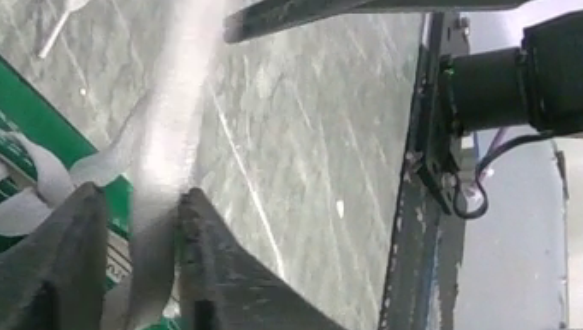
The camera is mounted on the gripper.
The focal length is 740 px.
front-most of pixel (55, 134), pixel (259, 77): Pixel (55, 134).
pixel (580, 185)–pixel (541, 110) distance: 94 cm.
pixel (580, 185) depth from viewpoint: 146 cm.
pixel (395, 146) depth from viewpoint: 54 cm.
3D distance between pixel (221, 154) and pixel (395, 146): 23 cm.
